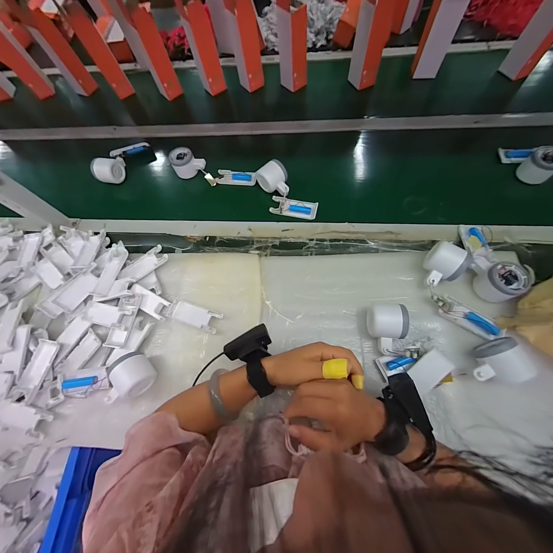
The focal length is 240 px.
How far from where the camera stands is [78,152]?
3.289 ft

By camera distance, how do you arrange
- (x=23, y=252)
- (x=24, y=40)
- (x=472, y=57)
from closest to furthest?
(x=23, y=252) → (x=472, y=57) → (x=24, y=40)

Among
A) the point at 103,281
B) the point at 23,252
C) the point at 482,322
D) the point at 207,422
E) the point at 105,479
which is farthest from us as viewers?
the point at 23,252

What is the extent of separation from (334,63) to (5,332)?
3.766ft

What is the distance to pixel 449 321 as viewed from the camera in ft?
1.33

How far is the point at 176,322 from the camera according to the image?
0.45m

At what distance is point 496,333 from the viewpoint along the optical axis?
1.287 ft

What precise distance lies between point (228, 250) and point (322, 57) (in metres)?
0.79

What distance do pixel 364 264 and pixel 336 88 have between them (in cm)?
75.6

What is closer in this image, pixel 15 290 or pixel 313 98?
pixel 15 290

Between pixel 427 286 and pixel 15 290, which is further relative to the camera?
pixel 15 290

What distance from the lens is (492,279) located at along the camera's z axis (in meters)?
0.39

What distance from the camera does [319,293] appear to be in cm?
46.4

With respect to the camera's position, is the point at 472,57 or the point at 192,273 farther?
the point at 472,57

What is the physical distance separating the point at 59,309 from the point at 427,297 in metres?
0.70

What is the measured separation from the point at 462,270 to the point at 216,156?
37.90 inches

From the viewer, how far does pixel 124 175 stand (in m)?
0.63

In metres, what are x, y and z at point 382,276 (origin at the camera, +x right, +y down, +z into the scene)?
(0.208, 0.000, 0.466)

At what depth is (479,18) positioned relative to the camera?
789mm

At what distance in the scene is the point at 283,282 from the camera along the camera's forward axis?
476 mm

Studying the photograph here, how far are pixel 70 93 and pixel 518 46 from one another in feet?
4.84

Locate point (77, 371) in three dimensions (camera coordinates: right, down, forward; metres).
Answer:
(-0.351, 0.168, 0.420)

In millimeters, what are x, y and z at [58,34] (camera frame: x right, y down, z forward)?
(-640, -712, 701)
